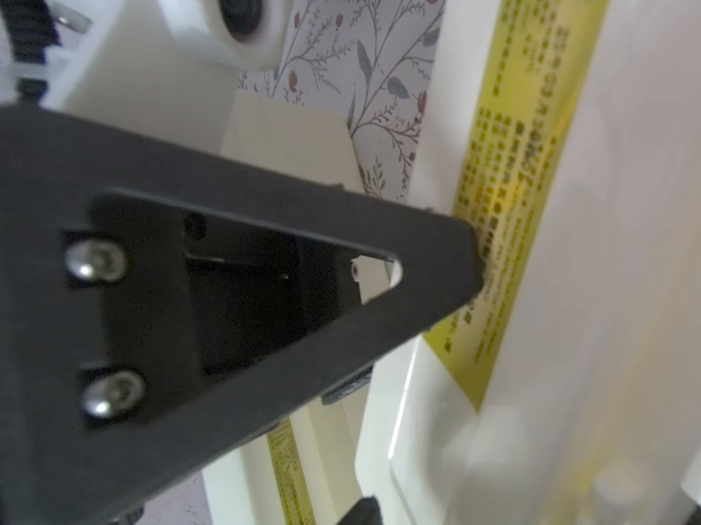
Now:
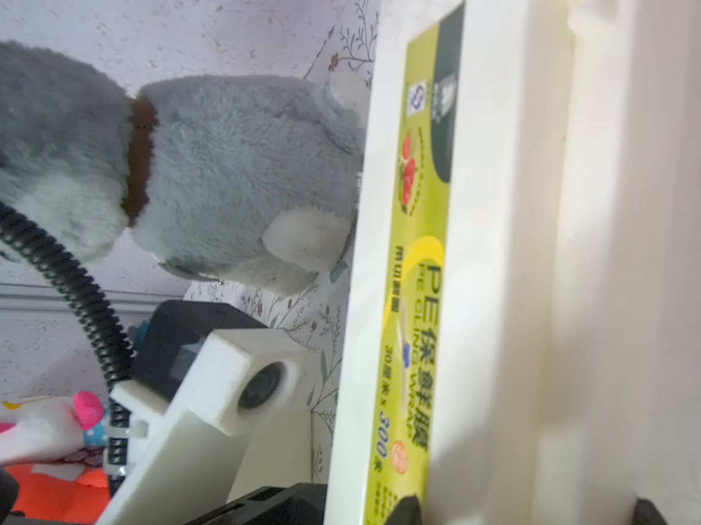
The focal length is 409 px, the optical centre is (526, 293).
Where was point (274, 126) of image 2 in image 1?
out of view
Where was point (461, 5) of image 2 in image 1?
out of view
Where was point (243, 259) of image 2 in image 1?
out of view
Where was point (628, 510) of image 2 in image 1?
moved
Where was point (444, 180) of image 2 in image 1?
out of view
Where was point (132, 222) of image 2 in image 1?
out of view
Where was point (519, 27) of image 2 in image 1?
out of view
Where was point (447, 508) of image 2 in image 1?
moved
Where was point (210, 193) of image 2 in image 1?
out of view
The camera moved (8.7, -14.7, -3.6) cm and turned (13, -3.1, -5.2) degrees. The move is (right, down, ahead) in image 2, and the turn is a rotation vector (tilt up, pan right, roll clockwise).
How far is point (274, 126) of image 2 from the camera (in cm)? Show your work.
Match in image 1: out of view, so can't triangulate
Depth ≈ 25.9 cm
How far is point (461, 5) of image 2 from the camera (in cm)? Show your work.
Match in image 1: out of view, so can't triangulate
Depth ≈ 9.8 cm
